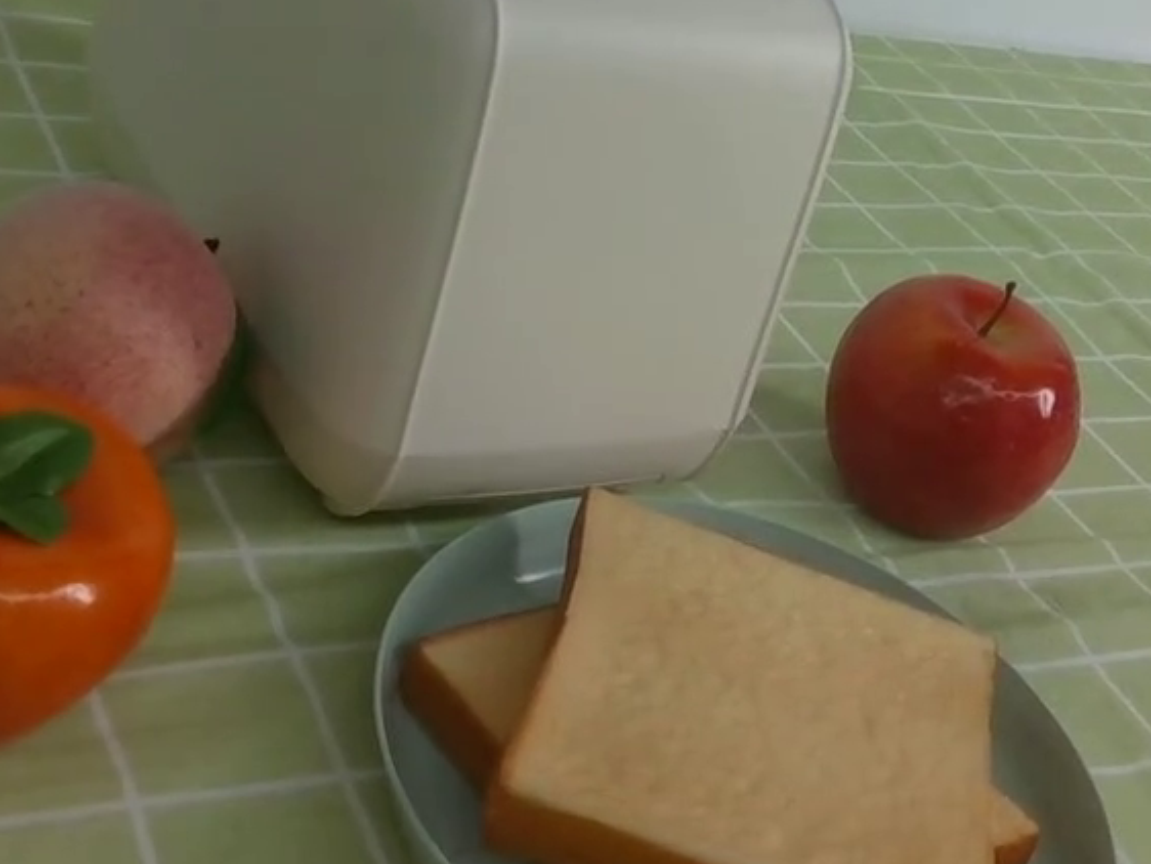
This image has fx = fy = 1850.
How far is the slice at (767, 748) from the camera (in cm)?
42.0
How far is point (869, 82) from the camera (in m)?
0.950
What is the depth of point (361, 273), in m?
0.451
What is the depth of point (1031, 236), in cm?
83.6
